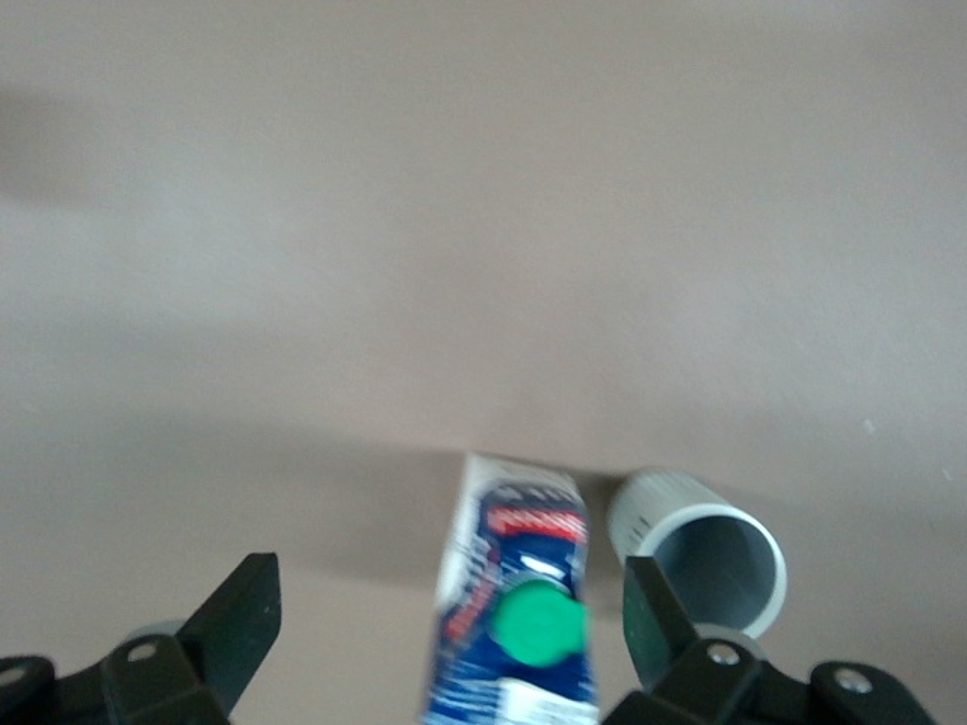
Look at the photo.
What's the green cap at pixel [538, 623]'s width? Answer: 3.3 cm, roughly.
